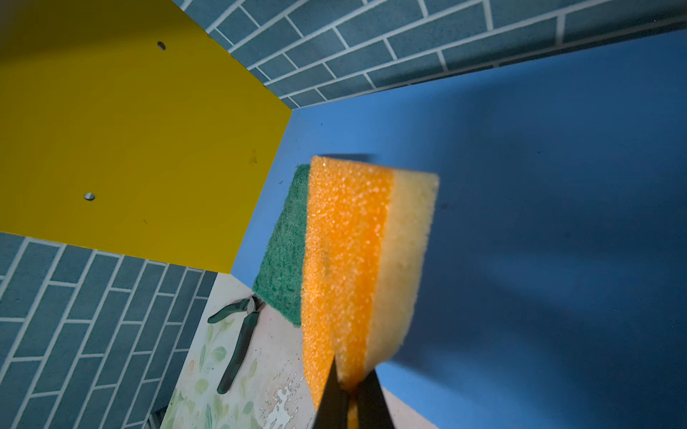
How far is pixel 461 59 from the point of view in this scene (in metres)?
0.32

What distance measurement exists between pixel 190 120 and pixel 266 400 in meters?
0.38

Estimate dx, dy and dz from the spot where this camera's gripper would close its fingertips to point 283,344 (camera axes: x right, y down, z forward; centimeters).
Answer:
(-10.5, 13.2, 29.8)

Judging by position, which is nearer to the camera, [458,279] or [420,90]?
[458,279]

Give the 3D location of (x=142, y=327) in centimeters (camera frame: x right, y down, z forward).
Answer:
(-46.7, 21.6, 54.4)

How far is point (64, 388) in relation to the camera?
1.535ft

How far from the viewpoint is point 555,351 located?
104mm

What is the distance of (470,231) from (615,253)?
0.187 ft

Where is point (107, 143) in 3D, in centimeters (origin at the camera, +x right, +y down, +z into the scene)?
(-18.9, -6.0, 18.9)

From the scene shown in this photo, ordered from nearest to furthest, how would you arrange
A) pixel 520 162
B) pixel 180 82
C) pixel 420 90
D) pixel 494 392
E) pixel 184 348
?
pixel 494 392 < pixel 520 162 < pixel 420 90 < pixel 180 82 < pixel 184 348

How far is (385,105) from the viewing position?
0.21 m

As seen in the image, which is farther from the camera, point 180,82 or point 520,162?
point 180,82

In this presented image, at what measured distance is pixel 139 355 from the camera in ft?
1.80

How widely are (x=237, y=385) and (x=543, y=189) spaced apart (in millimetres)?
513

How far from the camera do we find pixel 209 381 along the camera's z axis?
48.3 centimetres

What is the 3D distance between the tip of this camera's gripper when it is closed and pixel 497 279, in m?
0.09

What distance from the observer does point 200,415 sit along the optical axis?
470 millimetres

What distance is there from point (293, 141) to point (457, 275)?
8.86 inches

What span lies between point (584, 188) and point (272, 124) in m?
0.28

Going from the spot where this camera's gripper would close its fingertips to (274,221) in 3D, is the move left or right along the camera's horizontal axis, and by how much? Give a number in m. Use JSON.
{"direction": "left", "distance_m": 0.078}

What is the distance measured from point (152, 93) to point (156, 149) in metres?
0.04

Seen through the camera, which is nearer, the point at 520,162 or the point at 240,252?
the point at 520,162

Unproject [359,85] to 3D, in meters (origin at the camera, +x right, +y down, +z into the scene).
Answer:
(0.018, -0.235, 0.436)

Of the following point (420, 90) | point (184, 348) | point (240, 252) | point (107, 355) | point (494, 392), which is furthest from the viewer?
point (184, 348)

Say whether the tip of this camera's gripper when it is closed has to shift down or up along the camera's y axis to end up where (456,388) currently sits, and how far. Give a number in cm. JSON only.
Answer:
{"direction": "down", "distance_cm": 2.6}

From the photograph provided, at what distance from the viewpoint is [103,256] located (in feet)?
1.57

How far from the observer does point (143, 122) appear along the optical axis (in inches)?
7.99
